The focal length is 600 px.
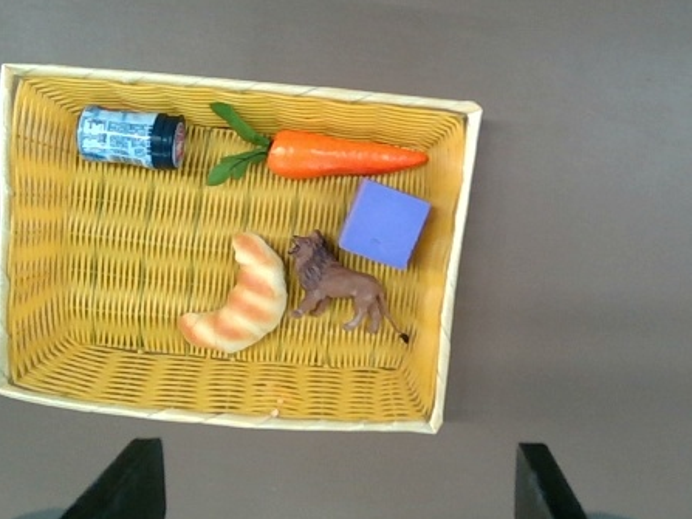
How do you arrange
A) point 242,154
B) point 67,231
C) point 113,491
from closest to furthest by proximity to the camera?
point 113,491 < point 242,154 < point 67,231

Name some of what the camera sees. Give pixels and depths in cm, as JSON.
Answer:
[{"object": "yellow basket", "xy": [27, 253], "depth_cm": 53.7}, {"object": "black cylinder", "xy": [133, 138], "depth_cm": 50.8}]

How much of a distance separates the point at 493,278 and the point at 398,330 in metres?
0.106

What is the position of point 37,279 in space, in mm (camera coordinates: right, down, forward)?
(-275, 18, 553)

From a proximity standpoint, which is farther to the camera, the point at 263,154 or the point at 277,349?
the point at 277,349

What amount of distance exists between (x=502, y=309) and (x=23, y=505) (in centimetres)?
51.2

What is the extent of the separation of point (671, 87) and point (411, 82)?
0.825 ft

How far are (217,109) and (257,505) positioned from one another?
391 millimetres

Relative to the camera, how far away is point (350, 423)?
53.3 cm

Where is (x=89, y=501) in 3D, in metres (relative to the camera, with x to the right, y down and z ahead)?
(-0.051, 0.048, 0.124)

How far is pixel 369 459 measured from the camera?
0.610 m

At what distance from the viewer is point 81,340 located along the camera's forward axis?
590 mm

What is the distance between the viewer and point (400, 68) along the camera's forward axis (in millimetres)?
549

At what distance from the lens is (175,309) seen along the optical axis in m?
0.582

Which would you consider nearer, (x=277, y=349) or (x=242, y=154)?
(x=242, y=154)

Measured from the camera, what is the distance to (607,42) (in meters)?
0.542

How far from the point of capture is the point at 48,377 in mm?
556

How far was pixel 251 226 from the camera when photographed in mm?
569
